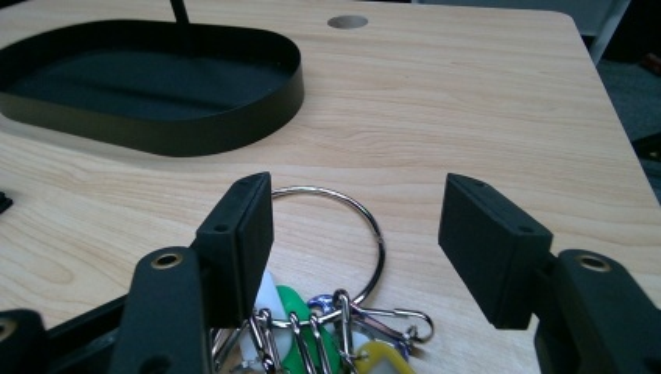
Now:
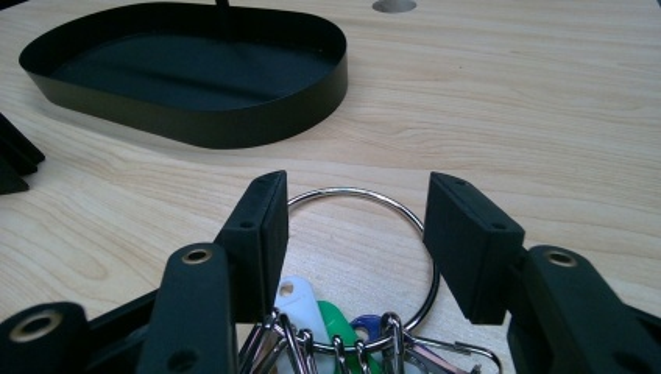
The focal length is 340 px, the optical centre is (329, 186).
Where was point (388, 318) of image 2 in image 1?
[339, 295]
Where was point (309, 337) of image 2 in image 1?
[267, 315]
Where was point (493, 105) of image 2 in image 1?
[434, 109]
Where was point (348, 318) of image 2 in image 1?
[304, 299]
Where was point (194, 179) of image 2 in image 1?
[158, 186]
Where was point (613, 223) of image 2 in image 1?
[531, 205]
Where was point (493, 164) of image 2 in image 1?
[433, 160]
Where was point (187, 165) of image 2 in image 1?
[151, 173]
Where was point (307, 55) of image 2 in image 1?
[266, 68]
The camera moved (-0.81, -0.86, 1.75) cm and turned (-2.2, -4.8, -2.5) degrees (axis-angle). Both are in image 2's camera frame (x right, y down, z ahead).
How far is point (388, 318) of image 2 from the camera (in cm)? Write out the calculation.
Match in image 1: (339, 295)
Lens distortion: small
Without the rotation = (339, 295) rotated by (2.2, 4.8, 2.5) degrees = (363, 282)
Parallax in y = 282 − 318 = -36 px
Pixels from centre = 282 − 186 = 96 px
Depth = (focal length × move down − pixels from centre × move ahead) / parallax = (340 × (-0.86) − 96 × 1.75) / (-36) = (-292.4 − 168) / (-36) = -460.4 / (-36) = 12.8 cm
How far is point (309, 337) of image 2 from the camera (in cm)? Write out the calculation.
Match in image 1: (267, 315)
Lens distortion: small
Without the rotation = (267, 315) rotated by (2.2, 4.8, 2.5) degrees = (292, 297)
Parallax in y = 297 − 337 = -40 px
Pixels from centre = 297 − 186 = 111 px
Depth = (focal length × move down − pixels from centre × move ahead) / parallax = (340 × (-0.86) − 111 × 1.75) / (-40) = (-292.4 − 194.25) / (-40) = -486.65 / (-40) = 12.2 cm
